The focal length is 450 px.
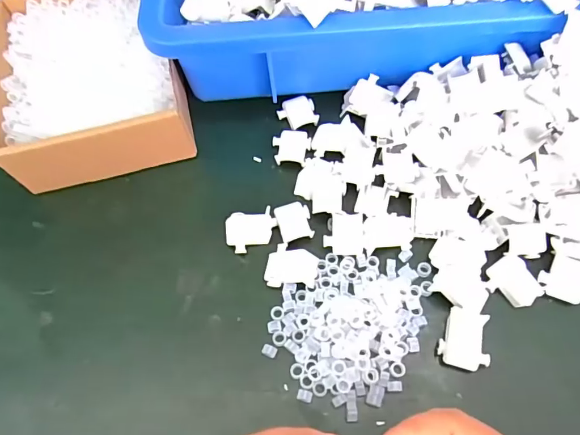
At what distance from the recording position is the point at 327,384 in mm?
263

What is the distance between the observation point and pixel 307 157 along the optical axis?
34.1cm

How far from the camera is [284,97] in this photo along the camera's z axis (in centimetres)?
36.5

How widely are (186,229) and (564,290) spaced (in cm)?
25.4

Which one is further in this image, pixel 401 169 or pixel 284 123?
pixel 284 123

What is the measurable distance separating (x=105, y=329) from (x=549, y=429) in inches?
10.83

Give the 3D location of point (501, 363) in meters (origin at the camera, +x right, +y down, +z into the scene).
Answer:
(0.127, 0.088, 0.267)

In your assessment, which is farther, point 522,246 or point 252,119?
point 252,119

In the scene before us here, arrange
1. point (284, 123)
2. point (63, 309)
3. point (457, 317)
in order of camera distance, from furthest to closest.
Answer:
point (284, 123) → point (63, 309) → point (457, 317)

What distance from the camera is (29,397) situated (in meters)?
0.277

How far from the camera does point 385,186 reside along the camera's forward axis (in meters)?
0.323

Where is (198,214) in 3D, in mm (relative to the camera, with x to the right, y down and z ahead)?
(-66, -2, 328)

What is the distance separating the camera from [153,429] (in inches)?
10.43

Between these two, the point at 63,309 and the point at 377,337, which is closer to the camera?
the point at 377,337

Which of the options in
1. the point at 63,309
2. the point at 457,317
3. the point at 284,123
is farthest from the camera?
the point at 284,123

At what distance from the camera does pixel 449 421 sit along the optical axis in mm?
185

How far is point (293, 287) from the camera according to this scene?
0.295m

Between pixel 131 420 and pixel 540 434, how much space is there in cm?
23.7

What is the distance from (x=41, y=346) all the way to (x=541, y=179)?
33.8cm

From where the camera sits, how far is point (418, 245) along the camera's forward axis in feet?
1.002

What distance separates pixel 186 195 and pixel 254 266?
0.263 ft

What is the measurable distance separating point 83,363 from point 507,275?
27.6 cm

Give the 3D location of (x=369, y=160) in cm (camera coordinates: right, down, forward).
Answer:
(5.8, -4.2, 32.6)
